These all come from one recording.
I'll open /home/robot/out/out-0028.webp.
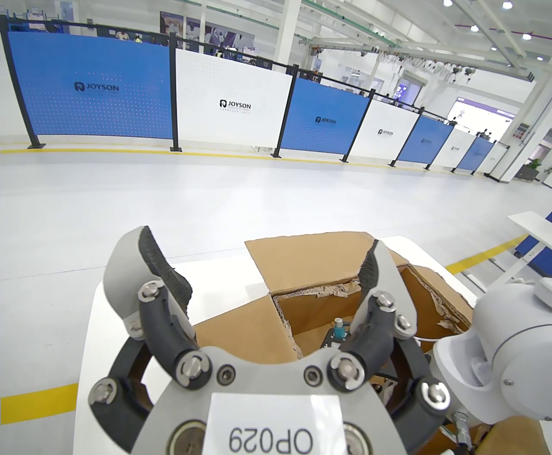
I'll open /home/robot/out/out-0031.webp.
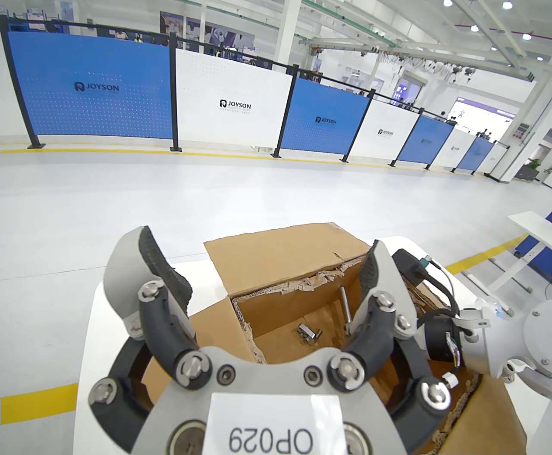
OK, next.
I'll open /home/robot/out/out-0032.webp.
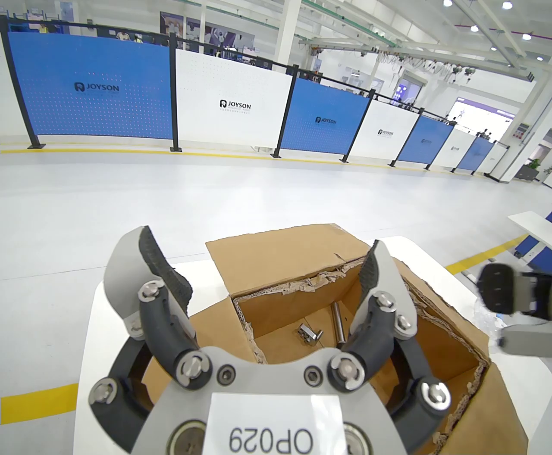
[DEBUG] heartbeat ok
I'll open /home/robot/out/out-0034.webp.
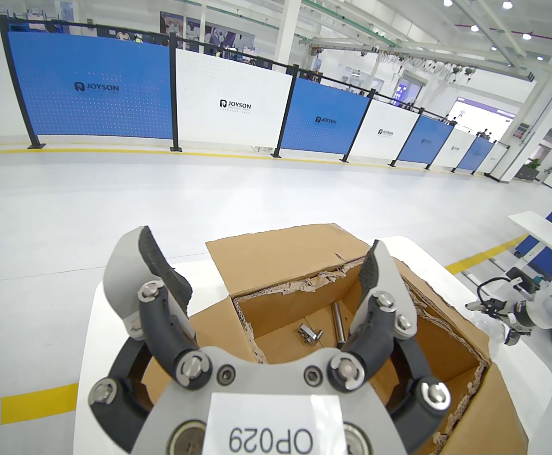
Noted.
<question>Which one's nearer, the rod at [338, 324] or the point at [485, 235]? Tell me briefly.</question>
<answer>Looks like the rod at [338, 324].</answer>
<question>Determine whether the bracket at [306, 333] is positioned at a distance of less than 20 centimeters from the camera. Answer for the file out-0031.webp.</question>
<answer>no</answer>
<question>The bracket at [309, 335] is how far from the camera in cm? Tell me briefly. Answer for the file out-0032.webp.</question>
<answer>Close to 38 centimeters.</answer>
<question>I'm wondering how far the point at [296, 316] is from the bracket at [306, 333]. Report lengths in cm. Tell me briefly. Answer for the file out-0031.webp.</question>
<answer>Estimated: 4 centimeters.</answer>
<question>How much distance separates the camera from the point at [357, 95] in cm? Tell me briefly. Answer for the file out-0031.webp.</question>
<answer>It's about 311 centimeters away.</answer>
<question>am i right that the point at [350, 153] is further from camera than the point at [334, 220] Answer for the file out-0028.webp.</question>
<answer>yes</answer>
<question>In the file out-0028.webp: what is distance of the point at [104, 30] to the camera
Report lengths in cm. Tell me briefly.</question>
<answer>It's roughly 168 centimeters from the lens.</answer>
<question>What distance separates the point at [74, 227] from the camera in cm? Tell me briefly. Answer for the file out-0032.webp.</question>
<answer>The depth is 125 centimeters.</answer>
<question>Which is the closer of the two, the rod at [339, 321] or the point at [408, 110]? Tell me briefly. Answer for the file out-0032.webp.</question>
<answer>That's the rod at [339, 321].</answer>
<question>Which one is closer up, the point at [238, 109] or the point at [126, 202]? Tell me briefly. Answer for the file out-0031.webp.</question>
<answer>It looks like the point at [126, 202] is nearer.</answer>
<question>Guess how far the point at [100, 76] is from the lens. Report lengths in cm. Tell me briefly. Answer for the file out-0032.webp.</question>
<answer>It's roughly 184 centimeters from the lens.</answer>
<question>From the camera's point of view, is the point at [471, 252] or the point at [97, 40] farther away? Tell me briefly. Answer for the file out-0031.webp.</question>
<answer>The point at [471, 252] is farther.</answer>
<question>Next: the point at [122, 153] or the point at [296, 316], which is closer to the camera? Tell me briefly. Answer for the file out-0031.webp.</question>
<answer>Should be the point at [296, 316].</answer>
